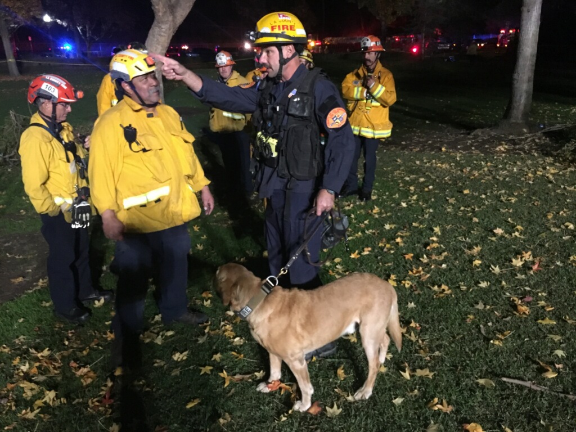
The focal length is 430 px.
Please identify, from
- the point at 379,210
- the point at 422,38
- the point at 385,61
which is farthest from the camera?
the point at 422,38

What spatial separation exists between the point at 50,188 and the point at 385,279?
352 centimetres

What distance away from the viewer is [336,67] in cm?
3450

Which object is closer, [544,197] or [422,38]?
[544,197]

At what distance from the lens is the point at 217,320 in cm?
438

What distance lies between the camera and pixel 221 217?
23.4 feet

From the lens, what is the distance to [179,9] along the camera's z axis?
10.5 m

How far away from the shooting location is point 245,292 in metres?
2.96

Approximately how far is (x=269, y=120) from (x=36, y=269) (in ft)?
13.6

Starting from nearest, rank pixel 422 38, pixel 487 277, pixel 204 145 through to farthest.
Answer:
pixel 487 277 → pixel 204 145 → pixel 422 38

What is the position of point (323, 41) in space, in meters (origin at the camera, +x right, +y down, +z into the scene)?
(4.39, -21.82, 54.09)

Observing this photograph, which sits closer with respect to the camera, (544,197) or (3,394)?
(3,394)

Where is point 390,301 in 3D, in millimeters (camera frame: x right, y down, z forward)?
(745, 618, 3141)

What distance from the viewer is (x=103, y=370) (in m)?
3.77

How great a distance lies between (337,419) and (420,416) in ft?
1.96

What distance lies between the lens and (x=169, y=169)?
11.4 ft

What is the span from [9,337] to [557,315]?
17.3 feet

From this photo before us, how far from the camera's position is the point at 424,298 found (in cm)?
452

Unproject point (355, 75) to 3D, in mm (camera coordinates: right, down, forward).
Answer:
(1117, -2323, 7137)

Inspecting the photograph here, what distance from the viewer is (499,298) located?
441 centimetres

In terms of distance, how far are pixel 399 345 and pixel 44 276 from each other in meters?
4.53

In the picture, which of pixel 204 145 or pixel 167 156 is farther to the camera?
pixel 204 145

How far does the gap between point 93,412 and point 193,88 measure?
105 inches
